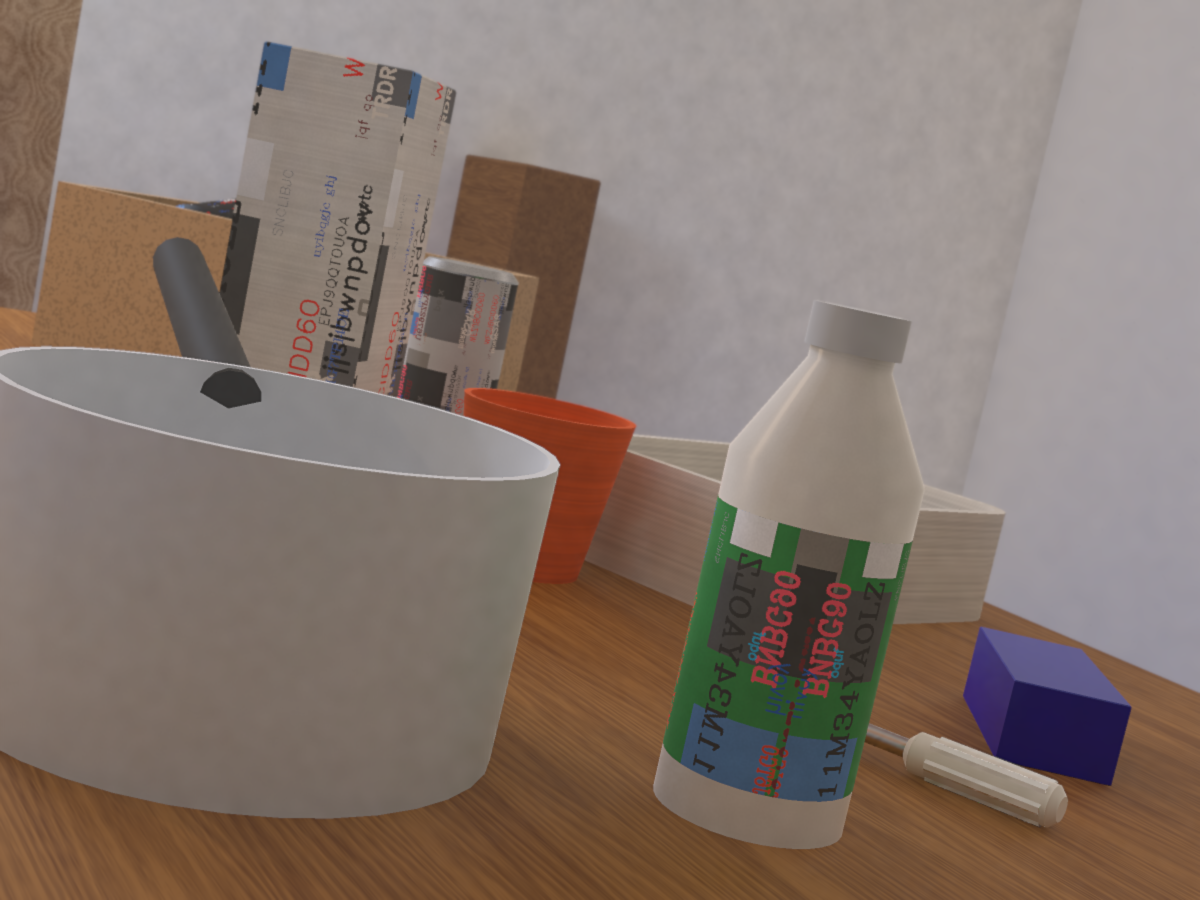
the point at (179,4) depth (from camera) = 297.5 centimetres
the pot @ (253,575) depth (from camera) = 41.4 centimetres
the screwdriver @ (976,776) depth (from camera) = 56.7 centimetres
